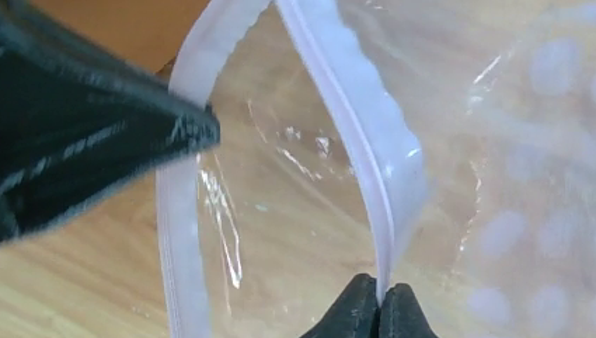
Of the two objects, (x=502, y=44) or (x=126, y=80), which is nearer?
(x=126, y=80)

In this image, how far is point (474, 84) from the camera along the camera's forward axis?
1.295ft

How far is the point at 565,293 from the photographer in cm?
35.1

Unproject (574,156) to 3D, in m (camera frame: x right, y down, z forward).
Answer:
(0.179, -0.009, 0.370)

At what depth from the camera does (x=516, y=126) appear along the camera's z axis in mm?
382

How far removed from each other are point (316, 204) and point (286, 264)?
1.71 inches

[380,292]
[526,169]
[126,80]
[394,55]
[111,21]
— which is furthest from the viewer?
[394,55]

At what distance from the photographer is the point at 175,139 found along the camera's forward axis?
0.232m

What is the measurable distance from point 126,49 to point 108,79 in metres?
0.174

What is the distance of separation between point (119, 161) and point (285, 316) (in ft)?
0.648

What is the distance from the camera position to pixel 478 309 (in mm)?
360

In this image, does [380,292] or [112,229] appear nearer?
[380,292]

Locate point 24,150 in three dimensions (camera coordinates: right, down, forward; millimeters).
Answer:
(-81, -5, 199)

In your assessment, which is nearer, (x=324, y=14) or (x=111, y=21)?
(x=324, y=14)

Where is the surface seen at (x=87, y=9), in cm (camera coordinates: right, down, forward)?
(-9.7, -7.5, 31.2)

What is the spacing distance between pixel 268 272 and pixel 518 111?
7.68 inches

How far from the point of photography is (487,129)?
385 millimetres

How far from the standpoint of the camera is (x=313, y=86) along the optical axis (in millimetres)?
417

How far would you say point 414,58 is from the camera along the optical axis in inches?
16.00

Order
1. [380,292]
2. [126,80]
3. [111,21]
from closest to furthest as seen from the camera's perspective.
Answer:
1. [380,292]
2. [126,80]
3. [111,21]

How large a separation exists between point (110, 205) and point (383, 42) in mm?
212

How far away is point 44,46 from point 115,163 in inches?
2.07

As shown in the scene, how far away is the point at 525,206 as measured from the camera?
0.369 meters
